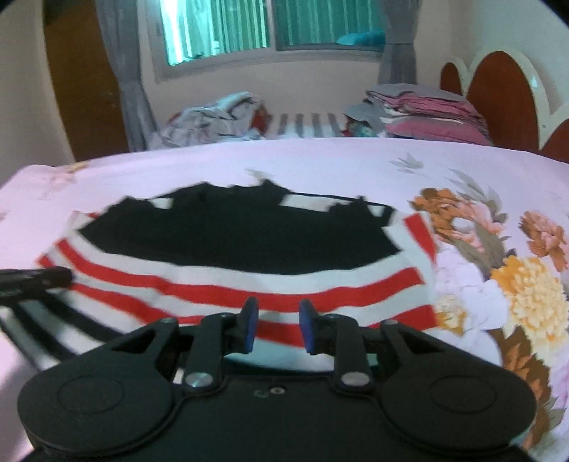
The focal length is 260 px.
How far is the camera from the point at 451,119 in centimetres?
73.2

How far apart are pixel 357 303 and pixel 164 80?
1.972 m

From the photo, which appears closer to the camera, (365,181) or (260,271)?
(260,271)

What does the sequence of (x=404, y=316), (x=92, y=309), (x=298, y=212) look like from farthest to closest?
1. (x=298, y=212)
2. (x=92, y=309)
3. (x=404, y=316)

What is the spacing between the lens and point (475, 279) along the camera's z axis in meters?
0.198

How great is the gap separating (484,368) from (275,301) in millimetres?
158

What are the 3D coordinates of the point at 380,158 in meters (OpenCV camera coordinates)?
(0.158, -0.134, 0.384)

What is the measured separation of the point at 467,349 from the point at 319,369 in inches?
4.63

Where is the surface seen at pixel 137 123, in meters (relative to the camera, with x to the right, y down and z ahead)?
(-1.024, -0.850, 1.545)

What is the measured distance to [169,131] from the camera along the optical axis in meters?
1.142

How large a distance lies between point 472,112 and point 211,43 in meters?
1.677

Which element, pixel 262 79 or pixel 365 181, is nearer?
pixel 365 181

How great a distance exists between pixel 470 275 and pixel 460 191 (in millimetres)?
157

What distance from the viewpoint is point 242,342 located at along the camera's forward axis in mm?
90

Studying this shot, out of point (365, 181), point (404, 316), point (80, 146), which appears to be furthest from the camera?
point (80, 146)

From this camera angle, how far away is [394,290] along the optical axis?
18.1cm

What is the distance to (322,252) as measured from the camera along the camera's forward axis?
0.233 meters

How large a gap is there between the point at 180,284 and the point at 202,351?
15.9cm

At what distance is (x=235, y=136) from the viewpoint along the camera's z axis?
1.207m

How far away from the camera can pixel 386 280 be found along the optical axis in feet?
0.624

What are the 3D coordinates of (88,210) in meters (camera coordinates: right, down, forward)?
(-0.325, -0.055, 0.357)

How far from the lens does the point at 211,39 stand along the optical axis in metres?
1.407

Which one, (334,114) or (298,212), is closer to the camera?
(298,212)
